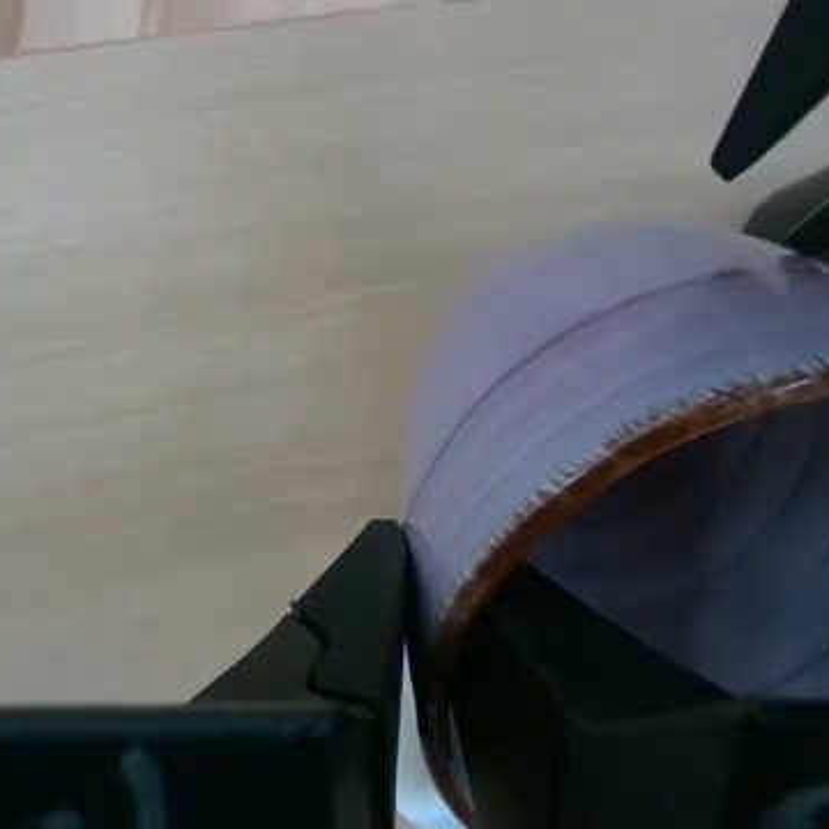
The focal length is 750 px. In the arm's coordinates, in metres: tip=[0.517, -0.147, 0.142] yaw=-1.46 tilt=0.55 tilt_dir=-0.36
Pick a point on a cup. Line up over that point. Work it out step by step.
Cup: pixel (620, 346)
Going straight down, the gripper lands at: (418, 551)
Error right in the picture ≈ 0.016 m
Error up in the picture ≈ 0.024 m
Picture right, in the arm's axes = (cos(yaw), sin(yaw)) = (cos(-1.46), sin(-1.46)) = (0.111, -0.994)
Picture up, in the arm's axes = (-sin(yaw), cos(yaw)) = (0.994, 0.111)
Move = error right * picture right + error up * picture up = 0.016 * (0.111, -0.994) + 0.024 * (0.994, 0.111) = (0.026, -0.013) m
Target = tip + move = (0.517, -0.147) + (0.026, -0.013) = (0.543, -0.160) m
Distance to move = sqrt(0.026^2 + (-0.013)^2) = 0.029 m
Lined up before the move (within 0.02 m)? 0.029 >= 0.02, so no
